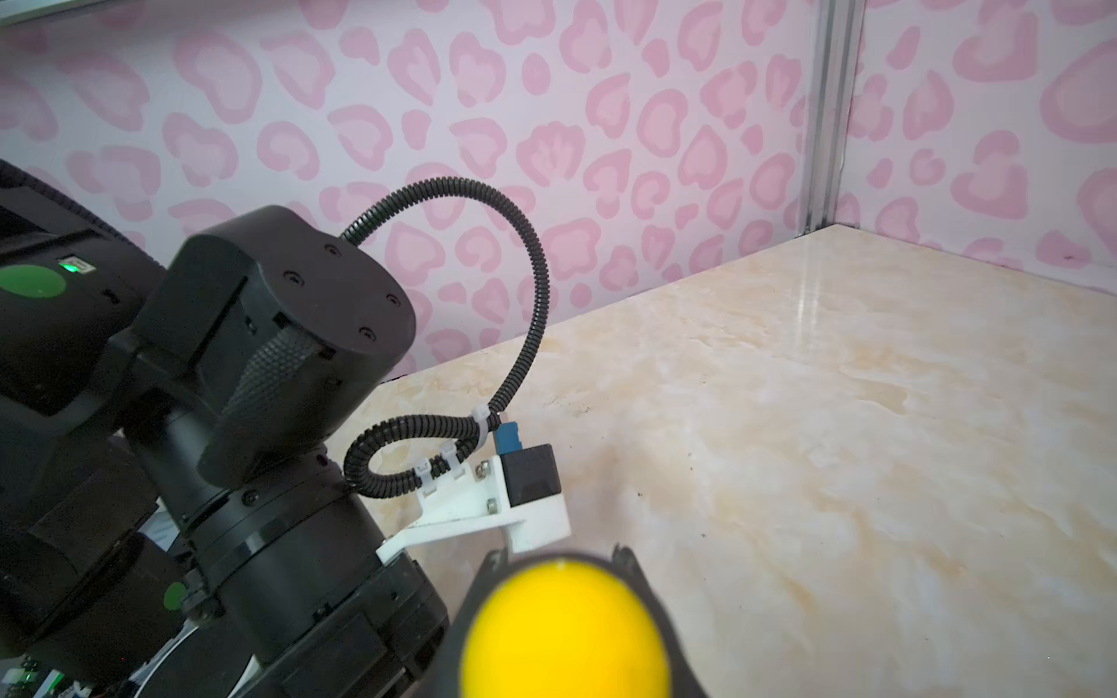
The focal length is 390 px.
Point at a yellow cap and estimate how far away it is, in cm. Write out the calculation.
Location: (564, 636)
Edge pixels: (470, 628), (656, 628)
Size in pixels = 656 − 470 = 186 px
Physical size ≈ 3.3 cm
Depth = focal length × physical size ÷ size in pixels = 390 × 3.3 ÷ 186 = 6.9 cm
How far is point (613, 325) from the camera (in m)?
0.456
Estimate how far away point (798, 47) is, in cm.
50.0
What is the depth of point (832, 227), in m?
0.535
